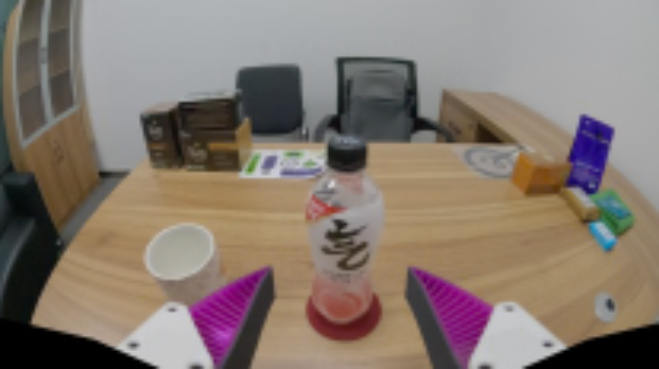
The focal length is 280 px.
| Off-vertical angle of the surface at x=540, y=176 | 2° |
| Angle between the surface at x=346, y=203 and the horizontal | 51° |
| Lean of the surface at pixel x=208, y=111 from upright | 3° |
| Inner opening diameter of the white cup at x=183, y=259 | 8.5cm |
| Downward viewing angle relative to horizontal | 32° |
